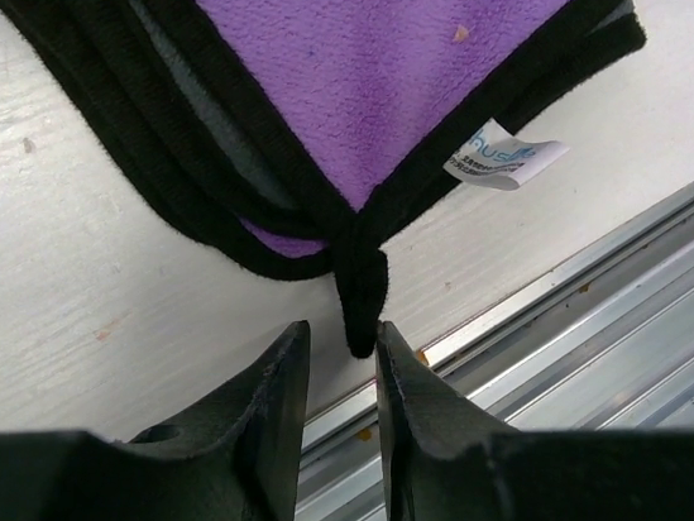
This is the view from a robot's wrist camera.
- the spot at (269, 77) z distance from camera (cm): 12.0
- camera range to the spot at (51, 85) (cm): 12.4
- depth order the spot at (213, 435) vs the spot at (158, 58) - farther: spot at (158, 58)
